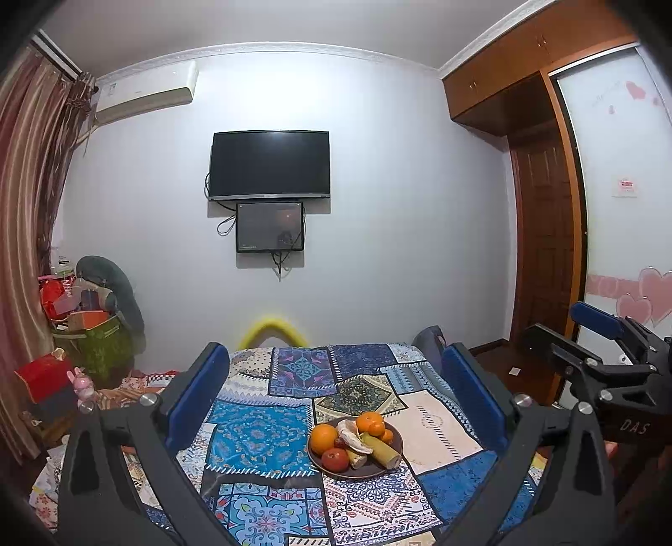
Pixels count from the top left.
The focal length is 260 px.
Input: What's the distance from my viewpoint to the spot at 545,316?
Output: It's roughly 1608 mm from the lens.
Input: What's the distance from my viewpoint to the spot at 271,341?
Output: It's roughly 1538 mm from the lens.
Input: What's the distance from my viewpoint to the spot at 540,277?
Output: It's roughly 1678 mm from the lens.
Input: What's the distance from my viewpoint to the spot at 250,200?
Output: It's roughly 1402 mm from the lens.
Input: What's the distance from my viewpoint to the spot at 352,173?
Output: It's roughly 1591 mm from the lens.
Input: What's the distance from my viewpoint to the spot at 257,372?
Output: It's roughly 714 mm from the lens.
